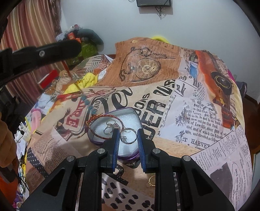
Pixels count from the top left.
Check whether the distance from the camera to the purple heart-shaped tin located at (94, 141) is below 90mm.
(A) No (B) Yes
(A) No
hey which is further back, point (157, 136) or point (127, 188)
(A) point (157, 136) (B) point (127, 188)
(A) point (157, 136)
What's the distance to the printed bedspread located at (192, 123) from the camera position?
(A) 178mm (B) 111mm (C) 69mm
(A) 178mm
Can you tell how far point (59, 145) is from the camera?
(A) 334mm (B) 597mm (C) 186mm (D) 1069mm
(C) 186mm
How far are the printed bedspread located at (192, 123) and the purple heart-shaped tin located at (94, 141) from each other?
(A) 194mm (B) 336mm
(A) 194mm
